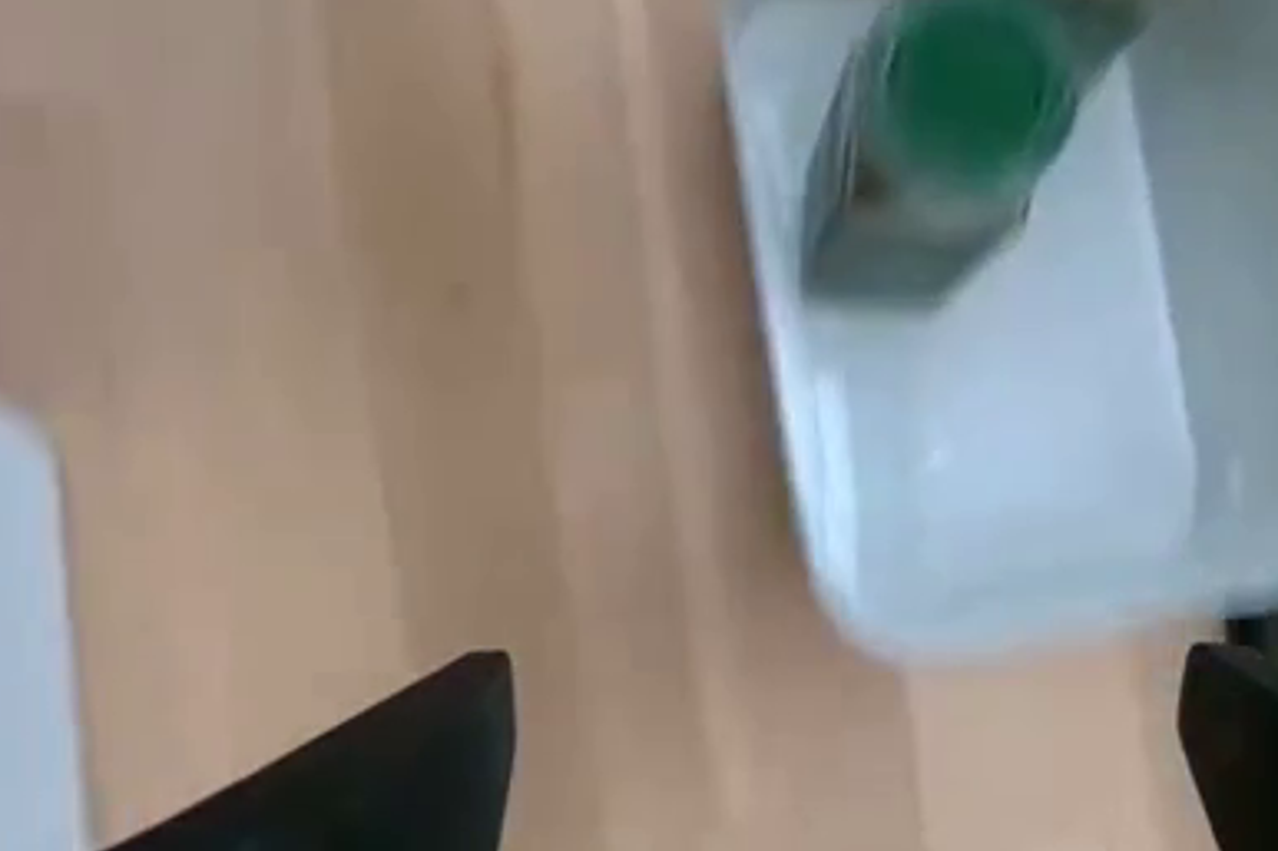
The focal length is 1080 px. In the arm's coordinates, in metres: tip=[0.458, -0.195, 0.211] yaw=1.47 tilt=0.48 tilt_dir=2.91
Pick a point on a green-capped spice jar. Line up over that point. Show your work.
Green-capped spice jar: pixel (958, 94)
Spot straight below the gripper: (719, 669)
Error right in the image ~ 0.040 m
Error up in the image ~ 0.116 m
Image right, in the arm's axes = (cos(yaw), sin(yaw)) = (cos(1.47), sin(1.47)) = (0.101, 0.995)
Image up, in the arm's axes = (-sin(yaw), cos(yaw)) = (-0.995, 0.101)
Move = error right * image right + error up * image up = 0.040 * (0.101, 0.995) + 0.116 * (-0.995, 0.101) = (-0.111, 0.052) m
New position = tip + move = (0.458, -0.195) + (-0.111, 0.052) = (0.347, -0.143) m
Distance to move = sqrt((-0.111)**2 + 0.052**2) = 0.123 m
Lined up to begin with (within 0.02 m)? 0.123 >= 0.02, so no
